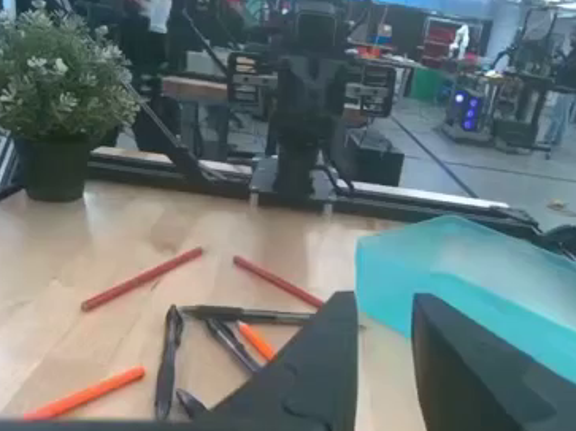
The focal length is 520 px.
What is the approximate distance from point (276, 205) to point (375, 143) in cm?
207.1

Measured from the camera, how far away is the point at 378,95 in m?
0.607

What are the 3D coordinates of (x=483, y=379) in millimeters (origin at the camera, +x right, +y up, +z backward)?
(27, -23, -68)

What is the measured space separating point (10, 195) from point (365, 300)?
47.8cm

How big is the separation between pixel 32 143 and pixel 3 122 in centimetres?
5.1

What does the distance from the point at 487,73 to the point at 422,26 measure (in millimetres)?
767

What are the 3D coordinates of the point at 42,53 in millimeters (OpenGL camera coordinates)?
(-265, 175, -587)

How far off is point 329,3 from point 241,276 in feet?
1.050

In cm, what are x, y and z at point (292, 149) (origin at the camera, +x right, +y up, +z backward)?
(0.9, 9.3, -74.3)

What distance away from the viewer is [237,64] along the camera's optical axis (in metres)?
0.592

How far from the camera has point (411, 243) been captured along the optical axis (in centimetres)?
55.0

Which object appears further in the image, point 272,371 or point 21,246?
point 21,246

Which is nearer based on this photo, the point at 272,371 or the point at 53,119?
the point at 272,371

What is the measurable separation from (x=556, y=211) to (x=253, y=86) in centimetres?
366.1

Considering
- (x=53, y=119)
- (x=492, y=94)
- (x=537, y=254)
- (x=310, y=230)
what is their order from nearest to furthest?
(x=537, y=254), (x=53, y=119), (x=310, y=230), (x=492, y=94)

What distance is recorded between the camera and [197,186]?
0.776 metres

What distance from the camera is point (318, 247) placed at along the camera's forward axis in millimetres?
640

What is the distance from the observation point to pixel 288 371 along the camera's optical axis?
7.1 centimetres

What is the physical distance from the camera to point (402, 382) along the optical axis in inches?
15.46

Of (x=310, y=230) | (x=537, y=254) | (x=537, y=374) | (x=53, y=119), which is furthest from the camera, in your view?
(x=310, y=230)

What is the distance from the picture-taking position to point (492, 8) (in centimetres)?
465.6

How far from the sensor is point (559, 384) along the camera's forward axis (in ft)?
0.216

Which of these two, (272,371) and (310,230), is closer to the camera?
(272,371)
